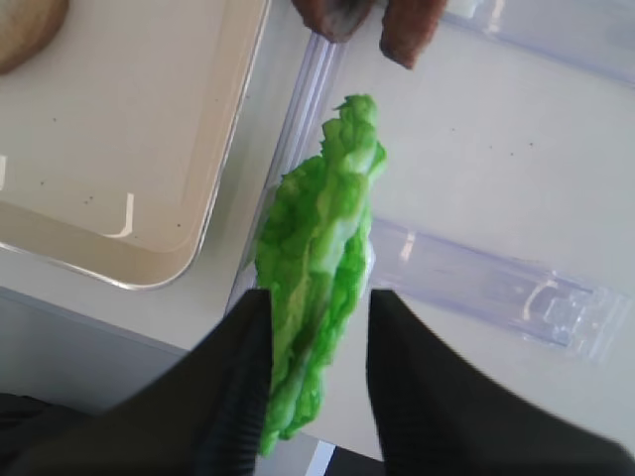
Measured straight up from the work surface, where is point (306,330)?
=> 0.107 m
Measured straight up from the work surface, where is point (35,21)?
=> 0.018 m
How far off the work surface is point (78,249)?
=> 0.016 m
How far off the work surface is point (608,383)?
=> 0.000 m
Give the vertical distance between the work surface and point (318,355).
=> 0.108 m
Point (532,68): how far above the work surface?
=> 0.000 m
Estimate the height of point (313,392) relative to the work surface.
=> 0.106 m
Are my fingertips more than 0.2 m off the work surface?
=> no
